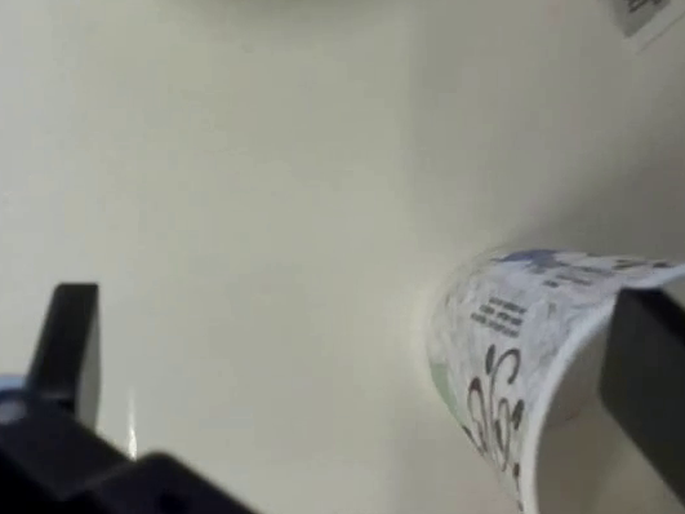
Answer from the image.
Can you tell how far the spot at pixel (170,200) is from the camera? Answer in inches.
11.7 in

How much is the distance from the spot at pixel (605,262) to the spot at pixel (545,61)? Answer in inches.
3.6 in

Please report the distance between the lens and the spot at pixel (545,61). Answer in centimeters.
32.1 cm

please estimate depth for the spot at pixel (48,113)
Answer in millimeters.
283 mm

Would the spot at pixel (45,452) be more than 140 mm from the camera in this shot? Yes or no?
No

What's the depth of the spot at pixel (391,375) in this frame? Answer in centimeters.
32.4 cm

